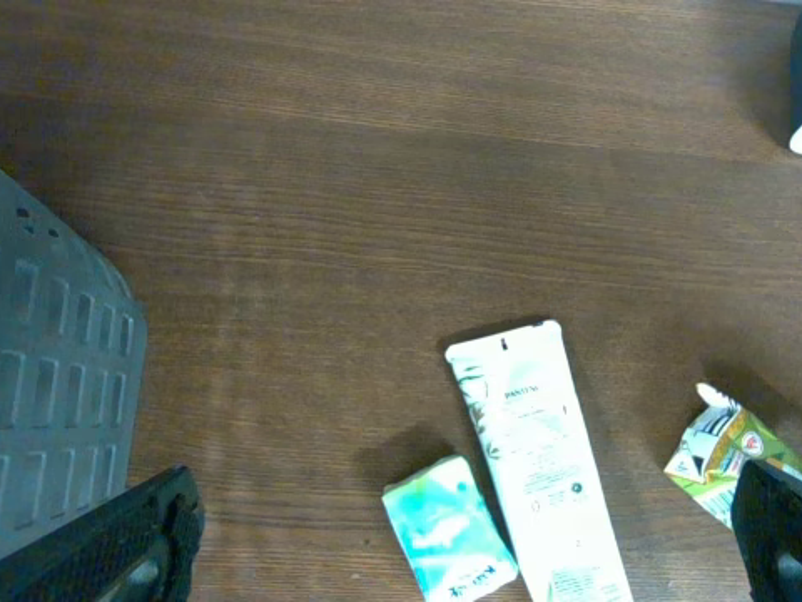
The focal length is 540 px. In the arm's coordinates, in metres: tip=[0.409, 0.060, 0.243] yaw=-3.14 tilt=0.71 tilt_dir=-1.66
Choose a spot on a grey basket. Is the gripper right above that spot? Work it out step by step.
Grey basket: pixel (40, 326)
Where the gripper would land: (438, 457)
Error right in the picture ~ -0.162 m
Error up in the picture ~ 0.050 m
Picture right, in the arm's axes = (cos(yaw), sin(yaw)) = (cos(-3.14), sin(-3.14)) = (-1.000, -0.002)
Picture up, in the arm's axes = (-sin(yaw), cos(yaw)) = (0.002, -1.000)
Move = error right * picture right + error up * picture up = -0.162 * (-1.000, -0.002) + 0.050 * (0.002, -1.000) = (0.162, -0.050) m
Target = tip + move = (0.409, 0.060) + (0.162, -0.050) = (0.571, 0.010) m
Length of the move = sqrt(0.162**2 + (-0.050)**2) = 0.170 m
Lined up (within 0.02 m)? 0.170 >= 0.02, so no
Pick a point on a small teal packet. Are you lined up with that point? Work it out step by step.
Small teal packet: pixel (456, 550)
Where the gripper would land: (438, 457)
Error right in the picture ~ 0.012 m
Error up in the picture ~ -0.050 m
Picture right, in the arm's axes = (cos(yaw), sin(yaw)) = (cos(-3.14), sin(-3.14)) = (-1.000, -0.002)
Picture up, in the arm's axes = (-sin(yaw), cos(yaw)) = (0.002, -1.000)
Move = error right * picture right + error up * picture up = 0.012 * (-1.000, -0.002) + (-0.050) * (0.002, -1.000) = (-0.012, 0.050) m
Target = tip + move = (0.409, 0.060) + (-0.012, 0.050) = (0.397, 0.110) m
Length of the move = sqrt((-0.012)**2 + 0.050**2) = 0.051 m
Lined up (within 0.02 m)? 0.051 >= 0.02, so no
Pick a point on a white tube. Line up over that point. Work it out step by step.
White tube: pixel (512, 367)
Where the gripper would land: (438, 457)
Error right in the picture ~ 0.043 m
Error up in the picture ~ 0.054 m
Picture right, in the arm's axes = (cos(yaw), sin(yaw)) = (cos(-3.14), sin(-3.14)) = (-1.000, -0.002)
Picture up, in the arm's axes = (-sin(yaw), cos(yaw)) = (0.002, -1.000)
Move = error right * picture right + error up * picture up = 0.043 * (-1.000, -0.002) + 0.054 * (0.002, -1.000) = (-0.043, -0.054) m
Target = tip + move = (0.409, 0.060) + (-0.043, -0.054) = (0.366, 0.006) m
Length of the move = sqrt((-0.043)**2 + (-0.054)**2) = 0.069 m
Lined up before moving (within 0.02 m)? 0.069 >= 0.02, so no
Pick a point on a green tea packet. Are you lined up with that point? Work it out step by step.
Green tea packet: pixel (727, 437)
Where the gripper would land: (438, 457)
Error right in the picture ~ 0.178 m
Error up in the picture ~ 0.014 m
Picture right, in the arm's axes = (cos(yaw), sin(yaw)) = (cos(-3.14), sin(-3.14)) = (-1.000, -0.002)
Picture up, in the arm's axes = (-sin(yaw), cos(yaw)) = (0.002, -1.000)
Move = error right * picture right + error up * picture up = 0.178 * (-1.000, -0.002) + 0.014 * (0.002, -1.000) = (-0.178, -0.014) m
Target = tip + move = (0.409, 0.060) + (-0.178, -0.014) = (0.231, 0.046) m
Length of the move = sqrt((-0.178)**2 + (-0.014)**2) = 0.179 m
Lined up (within 0.02 m)? 0.179 >= 0.02, so no
